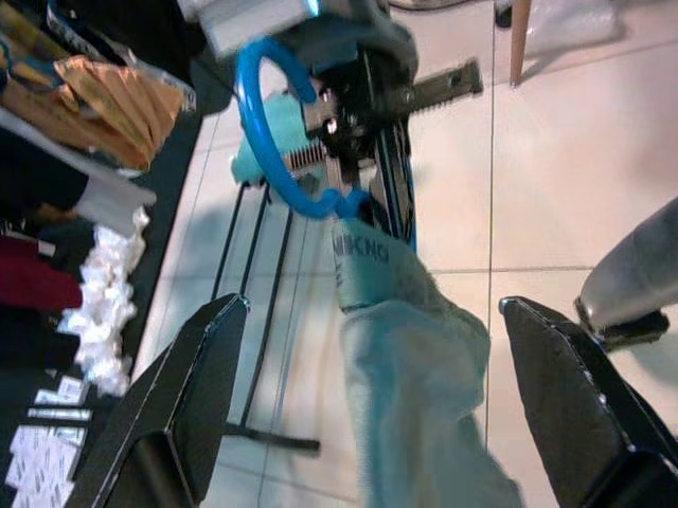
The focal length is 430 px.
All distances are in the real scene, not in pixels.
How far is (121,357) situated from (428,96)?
4.495 feet

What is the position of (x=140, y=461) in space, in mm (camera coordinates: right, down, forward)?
(-31, 32, 65)

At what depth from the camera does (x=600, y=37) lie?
1.05 metres

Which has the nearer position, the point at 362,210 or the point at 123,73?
the point at 362,210

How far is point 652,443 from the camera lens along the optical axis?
0.06 meters

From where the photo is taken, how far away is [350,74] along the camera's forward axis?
193mm

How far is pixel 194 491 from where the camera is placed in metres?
0.07

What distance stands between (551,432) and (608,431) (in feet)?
0.07

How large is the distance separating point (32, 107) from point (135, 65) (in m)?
0.19

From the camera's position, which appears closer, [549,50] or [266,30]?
[266,30]

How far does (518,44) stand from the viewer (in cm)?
101.8

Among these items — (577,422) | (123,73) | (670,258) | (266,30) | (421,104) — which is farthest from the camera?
(123,73)

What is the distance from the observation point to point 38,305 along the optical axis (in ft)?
2.60

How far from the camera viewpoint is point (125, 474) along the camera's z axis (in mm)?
63

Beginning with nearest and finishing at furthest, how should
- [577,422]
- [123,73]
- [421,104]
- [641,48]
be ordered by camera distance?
[577,422] → [421,104] → [123,73] → [641,48]

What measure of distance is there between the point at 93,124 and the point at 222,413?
32.80 inches

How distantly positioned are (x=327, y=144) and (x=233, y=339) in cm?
12.6

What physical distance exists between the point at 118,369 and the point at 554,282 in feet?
3.94

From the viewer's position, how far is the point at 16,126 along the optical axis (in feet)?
2.46

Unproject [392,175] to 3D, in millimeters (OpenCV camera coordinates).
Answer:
(24, -35, 197)

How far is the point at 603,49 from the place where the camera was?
1.04 meters

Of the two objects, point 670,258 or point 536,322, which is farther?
point 670,258

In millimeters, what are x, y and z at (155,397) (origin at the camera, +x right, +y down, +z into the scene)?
(-31, 25, 72)
